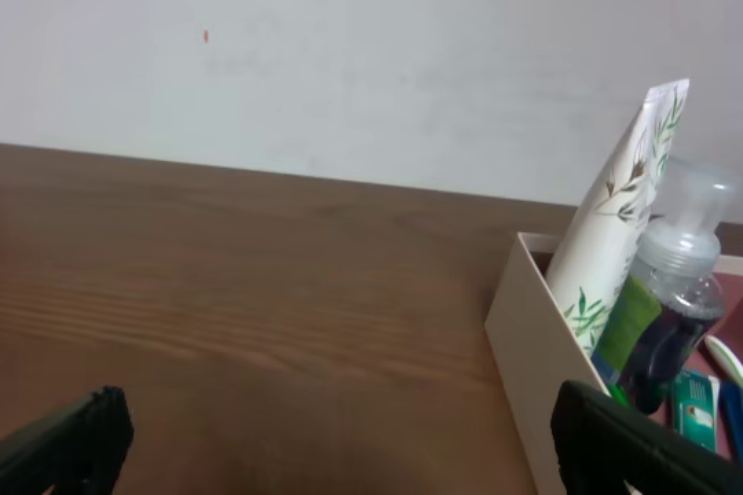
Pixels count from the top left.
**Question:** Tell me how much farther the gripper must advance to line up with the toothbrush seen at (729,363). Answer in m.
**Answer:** Roughly 0.197 m

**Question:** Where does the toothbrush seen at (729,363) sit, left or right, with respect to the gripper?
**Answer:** Right

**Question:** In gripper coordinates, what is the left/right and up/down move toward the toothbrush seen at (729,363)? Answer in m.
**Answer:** Right 0.307 m and down 0.157 m

